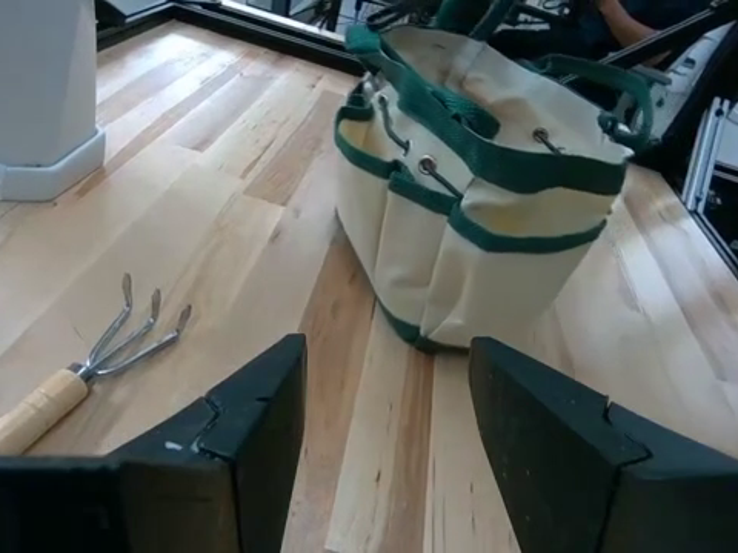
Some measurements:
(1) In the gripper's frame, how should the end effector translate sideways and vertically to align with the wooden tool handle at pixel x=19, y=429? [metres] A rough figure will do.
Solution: left: 0.15 metres, down: 0.07 metres
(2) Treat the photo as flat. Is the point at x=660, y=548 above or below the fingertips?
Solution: below
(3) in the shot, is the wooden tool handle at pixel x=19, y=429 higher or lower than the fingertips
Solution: lower
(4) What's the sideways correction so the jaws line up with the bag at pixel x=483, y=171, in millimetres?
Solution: right: 53 millimetres
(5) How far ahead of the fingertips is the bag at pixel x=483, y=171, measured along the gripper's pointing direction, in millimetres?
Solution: 134 millimetres
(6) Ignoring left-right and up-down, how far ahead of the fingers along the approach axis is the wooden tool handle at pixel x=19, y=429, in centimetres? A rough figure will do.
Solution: 8 centimetres
